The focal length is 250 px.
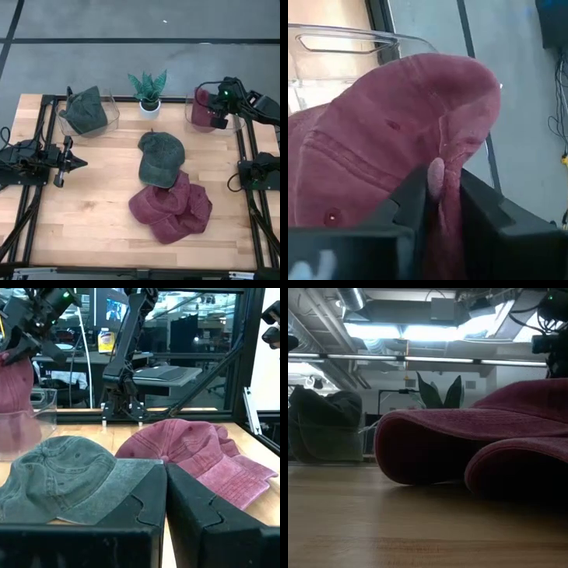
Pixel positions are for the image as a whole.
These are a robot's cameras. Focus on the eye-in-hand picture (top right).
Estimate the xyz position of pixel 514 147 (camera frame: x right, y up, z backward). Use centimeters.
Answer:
(69.2, -5.9, -208.8)

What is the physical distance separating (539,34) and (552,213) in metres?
1.68

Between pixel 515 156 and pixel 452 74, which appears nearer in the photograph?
pixel 452 74

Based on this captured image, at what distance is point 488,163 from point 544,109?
3.179 feet

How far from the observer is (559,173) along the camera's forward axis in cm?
255.2

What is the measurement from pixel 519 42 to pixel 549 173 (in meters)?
1.21

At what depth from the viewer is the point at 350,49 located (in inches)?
11.24

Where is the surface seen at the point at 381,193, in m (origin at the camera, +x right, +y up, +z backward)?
(-0.021, -0.024, -0.115)

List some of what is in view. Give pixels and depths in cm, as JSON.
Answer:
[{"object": "red hat", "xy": [374, 156], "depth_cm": 11.9}]

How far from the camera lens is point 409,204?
0.234 feet

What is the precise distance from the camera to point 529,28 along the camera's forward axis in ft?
7.70

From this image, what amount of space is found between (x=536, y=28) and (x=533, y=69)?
42.3cm

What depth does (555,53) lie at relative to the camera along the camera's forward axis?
8.642ft

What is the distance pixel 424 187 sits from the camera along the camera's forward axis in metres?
0.09

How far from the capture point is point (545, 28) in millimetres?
2455

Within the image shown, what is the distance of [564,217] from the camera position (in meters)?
2.57

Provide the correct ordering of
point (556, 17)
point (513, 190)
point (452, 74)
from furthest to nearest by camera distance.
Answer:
point (556, 17), point (513, 190), point (452, 74)

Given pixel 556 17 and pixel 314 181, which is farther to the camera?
pixel 556 17
